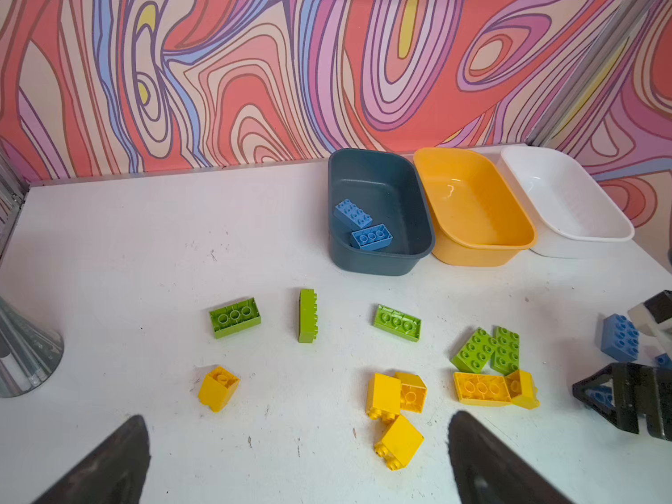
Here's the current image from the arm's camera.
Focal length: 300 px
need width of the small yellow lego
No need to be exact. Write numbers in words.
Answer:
Four centimetres.
